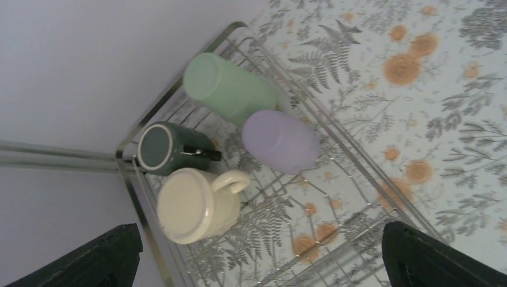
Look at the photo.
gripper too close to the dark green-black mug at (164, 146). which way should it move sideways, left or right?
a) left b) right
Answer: b) right
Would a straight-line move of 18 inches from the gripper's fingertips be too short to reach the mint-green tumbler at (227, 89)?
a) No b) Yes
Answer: a) No
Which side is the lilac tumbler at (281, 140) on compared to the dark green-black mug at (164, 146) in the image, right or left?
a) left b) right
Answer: b) right
